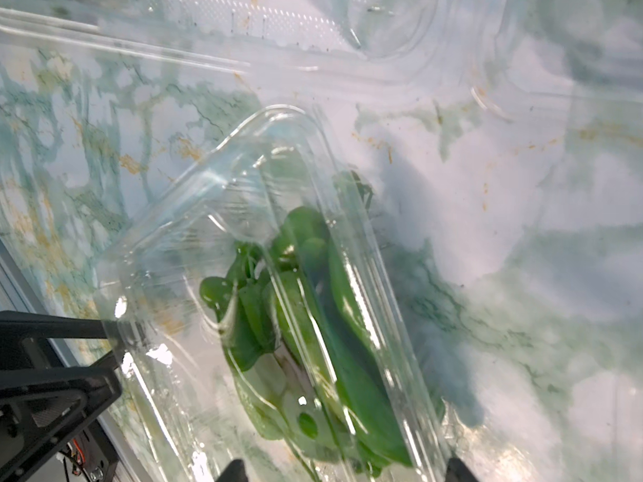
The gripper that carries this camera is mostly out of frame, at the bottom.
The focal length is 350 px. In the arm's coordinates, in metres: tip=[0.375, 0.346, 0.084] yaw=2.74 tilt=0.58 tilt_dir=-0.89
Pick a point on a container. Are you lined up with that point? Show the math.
Container: pixel (282, 382)
Spot straight below the gripper: (413, 375)
Error right in the image ≈ -0.047 m
Error up in the image ≈ -0.002 m
Image right, in the arm's axes = (cos(yaw), sin(yaw)) = (cos(2.74), sin(2.74)) = (-0.920, 0.391)
Image up, in the arm's axes = (-sin(yaw), cos(yaw)) = (-0.391, -0.920)
Move = error right × image right + error up × image up = -0.047 × (-0.920, 0.391) + (-0.002) × (-0.391, -0.920) = (0.044, -0.017) m
Target = tip + move = (0.375, 0.346) + (0.044, -0.017) = (0.419, 0.329) m
Length of the move = √(0.044² + (-0.017)²) = 0.047 m
Lined up (within 0.02 m)? 0.047 ≥ 0.02, so no
